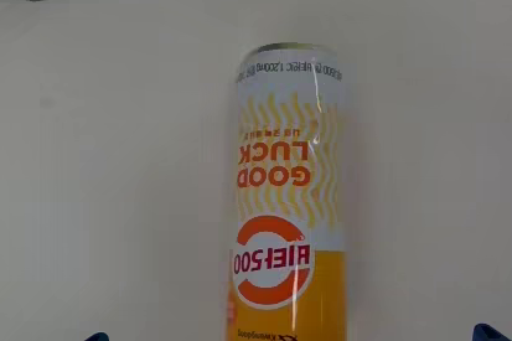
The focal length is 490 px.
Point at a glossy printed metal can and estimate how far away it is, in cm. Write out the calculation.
Position in the image: (290, 205)
Opposite edges: (236, 204), (342, 204)
Span in the image = 342 - 236 = 106 px
Physical span ~ 4.5 cm
Depth = focal length * physical span / span in the image = 490 * 4.5 / 106 = 20.8 cm
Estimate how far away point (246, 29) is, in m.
0.259
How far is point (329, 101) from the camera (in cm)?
20.5
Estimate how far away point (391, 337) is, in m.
0.222
